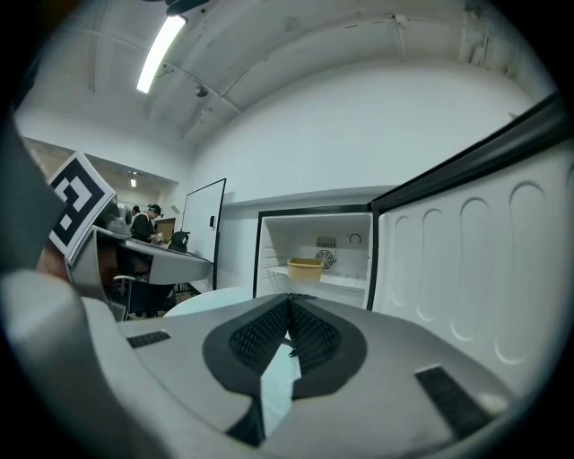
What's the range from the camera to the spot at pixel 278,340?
Close to 8.4 centimeters.
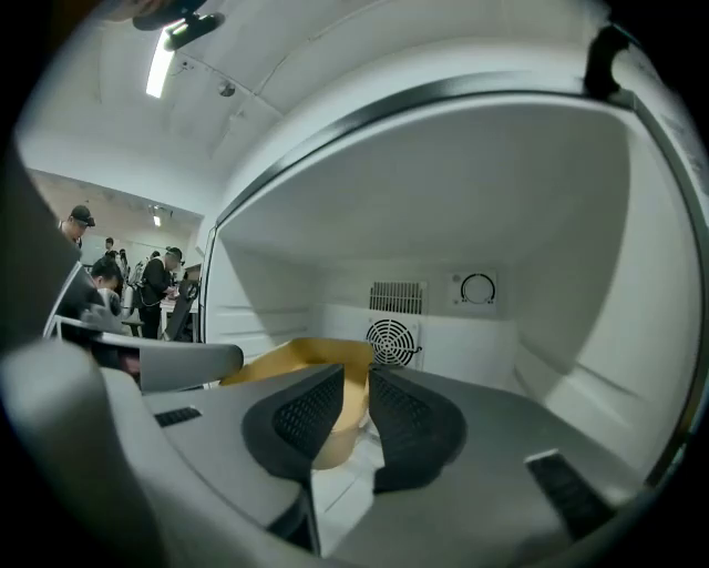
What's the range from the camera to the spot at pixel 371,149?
Close to 6.7 centimeters.
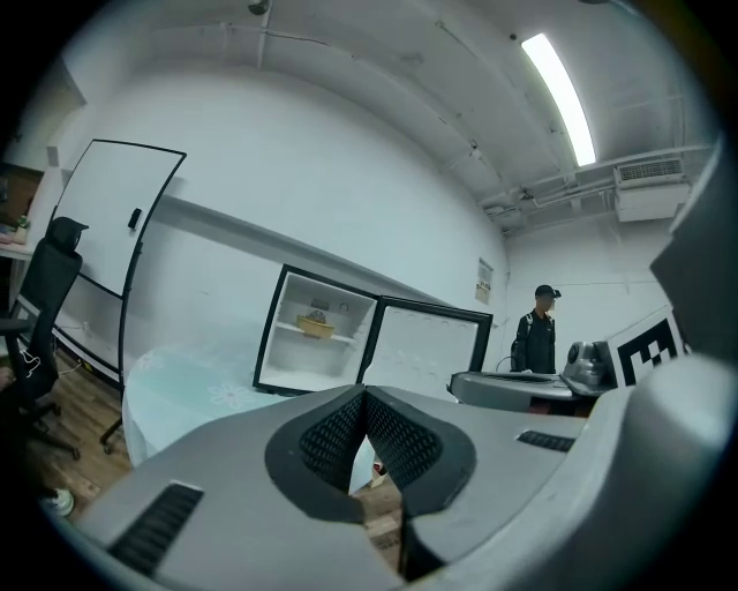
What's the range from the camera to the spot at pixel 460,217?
Close to 189.1 centimeters.
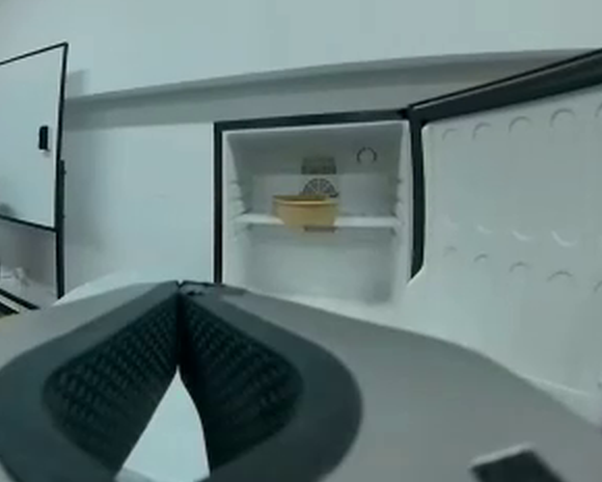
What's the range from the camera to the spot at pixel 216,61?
Close to 103.7 centimeters.
